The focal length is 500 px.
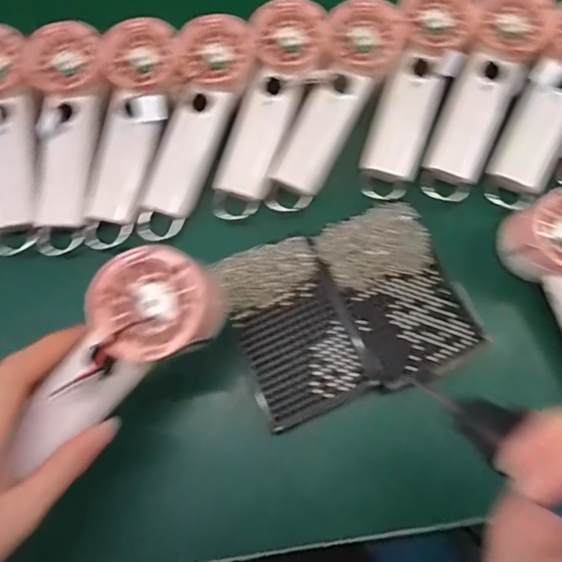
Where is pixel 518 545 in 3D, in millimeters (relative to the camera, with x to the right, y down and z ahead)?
(96, 107, 210)

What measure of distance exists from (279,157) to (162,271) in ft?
0.609

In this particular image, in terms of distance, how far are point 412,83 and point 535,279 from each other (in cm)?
19.2

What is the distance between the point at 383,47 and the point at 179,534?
1.473ft

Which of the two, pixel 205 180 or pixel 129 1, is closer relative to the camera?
pixel 205 180

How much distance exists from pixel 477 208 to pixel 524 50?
13.9 centimetres

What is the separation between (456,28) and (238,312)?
0.307 m

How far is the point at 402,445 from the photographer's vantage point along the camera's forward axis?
435mm

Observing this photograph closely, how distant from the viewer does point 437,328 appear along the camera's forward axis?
39.4 cm

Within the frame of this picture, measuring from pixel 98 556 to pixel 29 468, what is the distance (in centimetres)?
17.5

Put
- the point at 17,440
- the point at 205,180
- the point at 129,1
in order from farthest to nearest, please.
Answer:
the point at 129,1 → the point at 205,180 → the point at 17,440

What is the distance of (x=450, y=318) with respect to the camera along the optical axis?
39.2 cm

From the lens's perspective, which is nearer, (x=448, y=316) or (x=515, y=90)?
(x=448, y=316)

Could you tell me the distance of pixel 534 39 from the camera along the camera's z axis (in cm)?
42.2

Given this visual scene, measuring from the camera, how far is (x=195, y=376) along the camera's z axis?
0.434 m

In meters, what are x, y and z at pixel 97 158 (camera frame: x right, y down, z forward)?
(-0.158, -0.105, 0.423)

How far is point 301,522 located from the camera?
0.442 meters

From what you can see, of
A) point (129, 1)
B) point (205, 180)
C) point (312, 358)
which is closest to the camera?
point (312, 358)

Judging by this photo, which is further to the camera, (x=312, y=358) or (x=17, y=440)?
(x=312, y=358)

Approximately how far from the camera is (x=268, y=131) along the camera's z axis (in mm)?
426

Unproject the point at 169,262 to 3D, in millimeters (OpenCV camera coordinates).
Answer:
(-63, -10, 282)

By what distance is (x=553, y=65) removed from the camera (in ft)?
1.379

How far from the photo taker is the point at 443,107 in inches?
17.21
